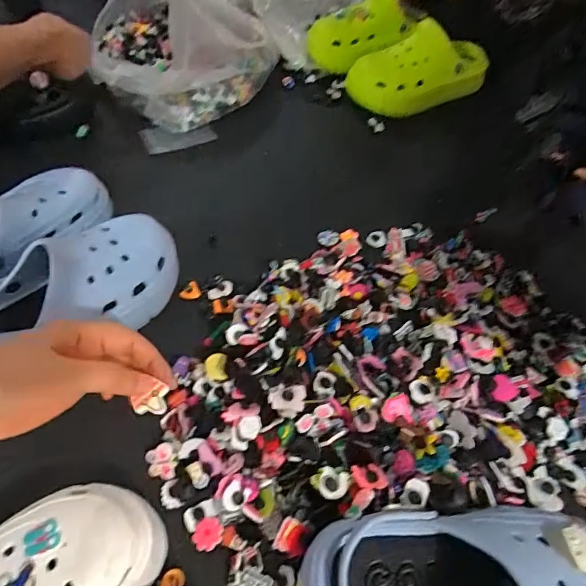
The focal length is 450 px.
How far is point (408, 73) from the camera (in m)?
0.716
